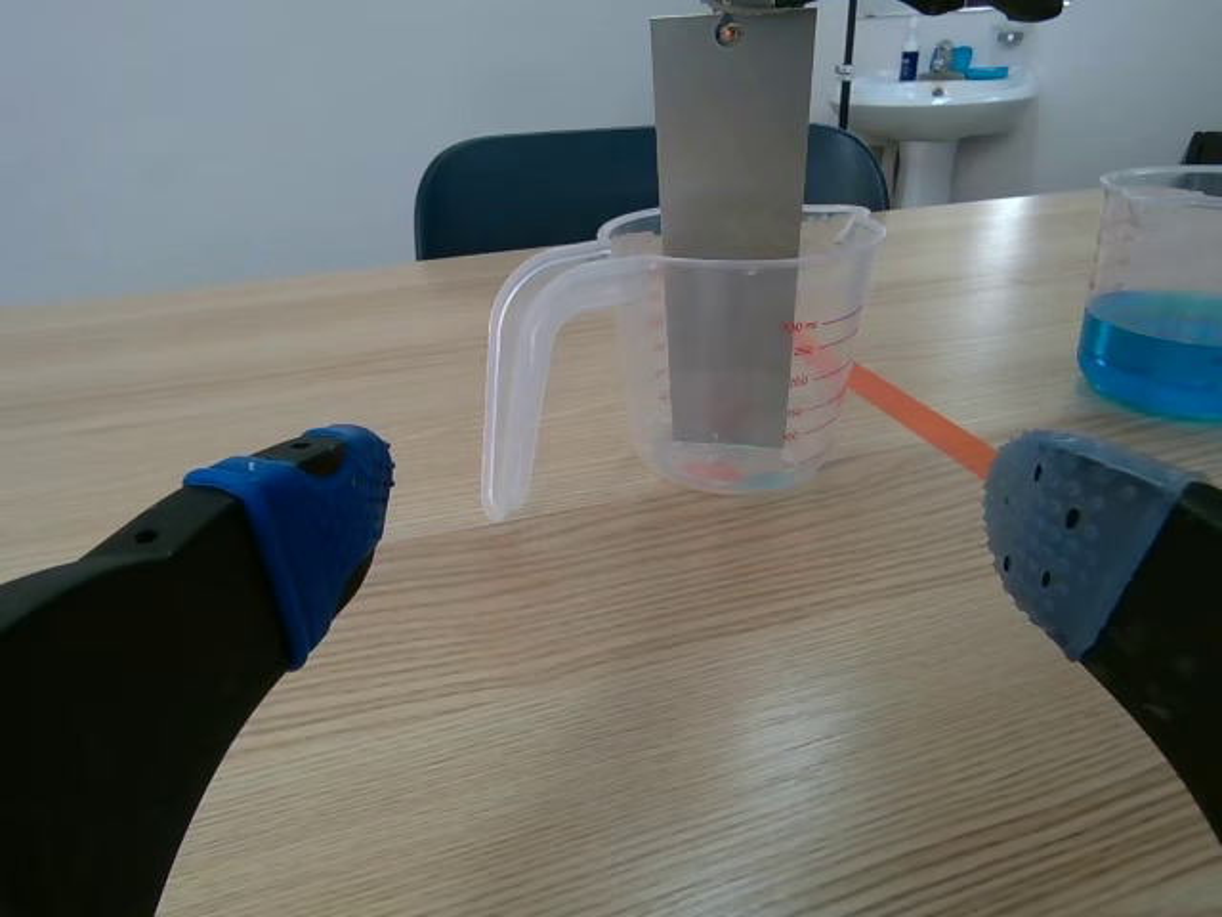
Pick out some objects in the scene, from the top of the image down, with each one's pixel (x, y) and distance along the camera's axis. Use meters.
blue soap bottle: [911, 52], 1.741 m
metal faucet: [942, 58], 1.749 m
metal plate: [734, 119], 0.227 m
white pedestal sink: [928, 121], 1.705 m
dark blue chair: [522, 191], 0.641 m
beaker with blue liquid: [1152, 333], 0.293 m
clear plastic measuring cup: [736, 373], 0.232 m
orange strip: [965, 447], 0.294 m

